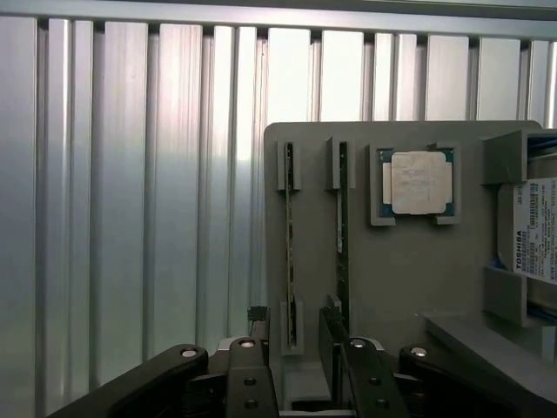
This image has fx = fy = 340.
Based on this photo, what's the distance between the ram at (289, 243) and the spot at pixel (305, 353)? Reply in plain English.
Estimated: 8.1 centimeters.
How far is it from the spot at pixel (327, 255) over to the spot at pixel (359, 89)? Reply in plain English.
It comes to 12.6 centimeters.
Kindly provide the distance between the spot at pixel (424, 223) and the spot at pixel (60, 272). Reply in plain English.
Somewhere around 26.9 centimeters.
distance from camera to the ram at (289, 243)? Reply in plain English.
That's 23.8 centimeters.
